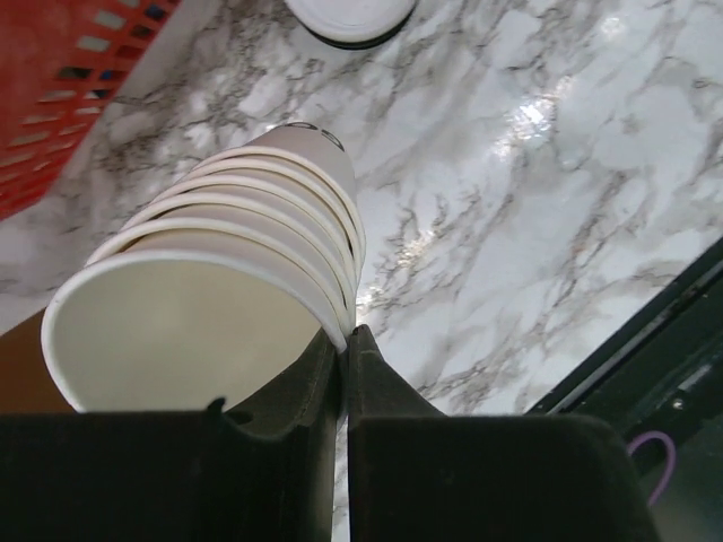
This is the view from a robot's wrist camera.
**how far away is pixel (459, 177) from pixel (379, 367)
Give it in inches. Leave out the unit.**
11.1

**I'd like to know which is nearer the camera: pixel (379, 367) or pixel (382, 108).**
pixel (379, 367)

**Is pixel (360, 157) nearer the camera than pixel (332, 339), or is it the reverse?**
pixel (332, 339)

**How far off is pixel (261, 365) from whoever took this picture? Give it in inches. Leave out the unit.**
6.6

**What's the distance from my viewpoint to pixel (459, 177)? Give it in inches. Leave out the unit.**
14.0

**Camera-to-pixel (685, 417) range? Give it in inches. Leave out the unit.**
17.6

